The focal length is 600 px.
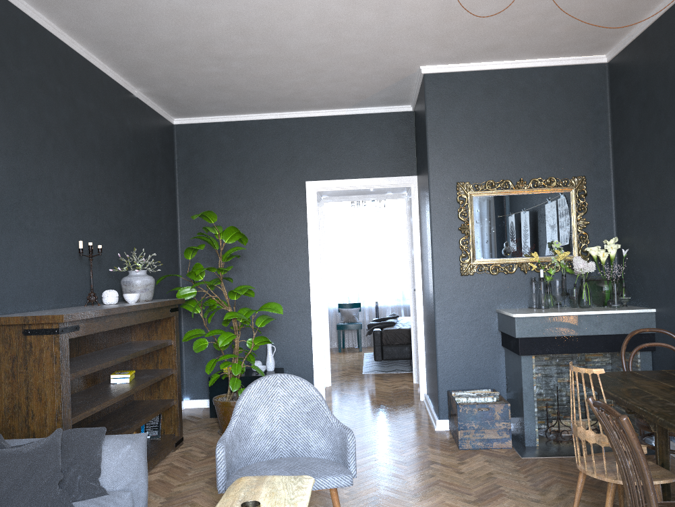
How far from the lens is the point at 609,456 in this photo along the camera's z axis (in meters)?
2.88

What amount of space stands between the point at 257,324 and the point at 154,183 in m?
1.71

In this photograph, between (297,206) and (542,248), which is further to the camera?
(297,206)

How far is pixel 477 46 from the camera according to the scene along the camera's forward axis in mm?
4594

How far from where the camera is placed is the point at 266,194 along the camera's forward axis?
6200 millimetres

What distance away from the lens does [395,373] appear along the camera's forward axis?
7.70m

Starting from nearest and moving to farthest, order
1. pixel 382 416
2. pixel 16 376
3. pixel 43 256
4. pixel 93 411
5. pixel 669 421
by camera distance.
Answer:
1. pixel 669 421
2. pixel 16 376
3. pixel 93 411
4. pixel 43 256
5. pixel 382 416

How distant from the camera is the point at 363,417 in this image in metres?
5.42

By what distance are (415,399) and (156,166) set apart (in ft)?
11.3

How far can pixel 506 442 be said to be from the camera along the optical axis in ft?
14.1

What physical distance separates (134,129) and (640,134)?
4.06 meters

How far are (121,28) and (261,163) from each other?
7.79 feet

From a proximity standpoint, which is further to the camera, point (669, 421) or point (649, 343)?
point (649, 343)

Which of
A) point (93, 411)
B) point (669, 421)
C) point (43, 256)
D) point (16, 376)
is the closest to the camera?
point (669, 421)

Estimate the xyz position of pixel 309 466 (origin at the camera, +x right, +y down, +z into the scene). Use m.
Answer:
(-0.13, 1.00, 2.80)

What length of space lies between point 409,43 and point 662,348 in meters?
2.83

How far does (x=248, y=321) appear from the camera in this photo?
494cm

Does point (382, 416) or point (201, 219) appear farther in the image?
point (201, 219)

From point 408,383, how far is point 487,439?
107 inches

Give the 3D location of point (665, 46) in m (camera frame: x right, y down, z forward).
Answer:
(2.17, -1.37, 3.98)

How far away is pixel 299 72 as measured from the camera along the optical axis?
500cm

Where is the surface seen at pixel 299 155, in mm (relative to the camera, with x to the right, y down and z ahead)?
(-390, -1008, 6191)

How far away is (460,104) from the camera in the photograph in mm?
4981
